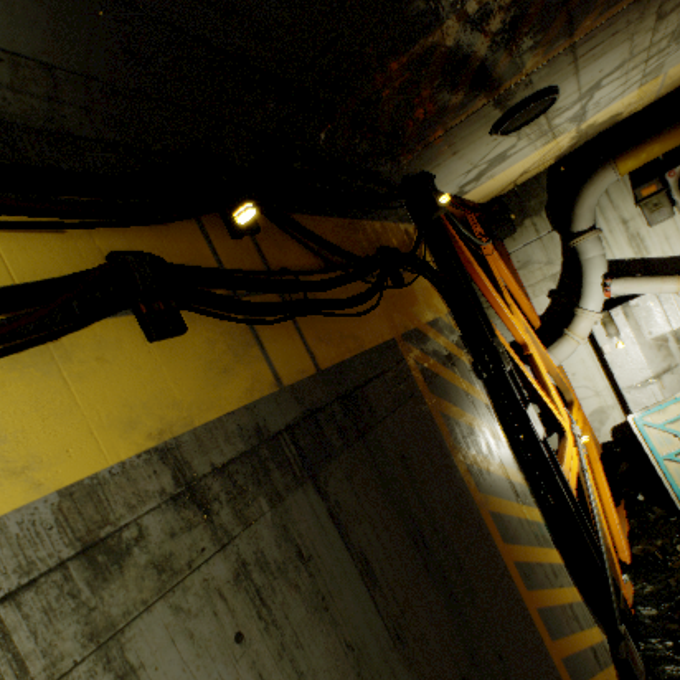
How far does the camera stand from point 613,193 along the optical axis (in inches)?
418

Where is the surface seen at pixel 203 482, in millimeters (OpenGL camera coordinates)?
(-555, -588, -2102)

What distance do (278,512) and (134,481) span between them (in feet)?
2.43

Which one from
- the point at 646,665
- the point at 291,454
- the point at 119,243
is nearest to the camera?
the point at 119,243

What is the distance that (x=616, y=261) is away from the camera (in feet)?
35.3

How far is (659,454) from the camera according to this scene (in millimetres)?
9852

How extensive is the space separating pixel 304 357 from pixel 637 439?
9462 millimetres

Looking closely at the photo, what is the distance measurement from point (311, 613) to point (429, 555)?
129 cm

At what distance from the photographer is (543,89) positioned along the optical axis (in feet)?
20.5

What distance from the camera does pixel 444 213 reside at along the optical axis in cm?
784

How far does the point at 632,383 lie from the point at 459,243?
5305 millimetres

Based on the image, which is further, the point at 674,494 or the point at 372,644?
the point at 674,494

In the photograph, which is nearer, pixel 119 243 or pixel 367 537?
pixel 119 243

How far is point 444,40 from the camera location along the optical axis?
411cm

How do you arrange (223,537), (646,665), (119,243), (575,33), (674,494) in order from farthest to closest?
(674,494), (646,665), (575,33), (119,243), (223,537)

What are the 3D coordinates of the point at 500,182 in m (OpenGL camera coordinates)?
(3.00, 2.88, -10.17)

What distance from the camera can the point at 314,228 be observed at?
4021mm

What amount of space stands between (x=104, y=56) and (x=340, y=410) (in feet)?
6.97

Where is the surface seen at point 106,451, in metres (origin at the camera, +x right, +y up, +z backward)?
(-0.82, -0.40, -1.82)

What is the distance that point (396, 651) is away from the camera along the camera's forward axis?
8.56 ft

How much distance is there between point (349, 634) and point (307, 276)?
7.23 ft

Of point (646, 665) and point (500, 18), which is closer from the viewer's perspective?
point (500, 18)

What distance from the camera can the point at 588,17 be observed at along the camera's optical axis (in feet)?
16.3
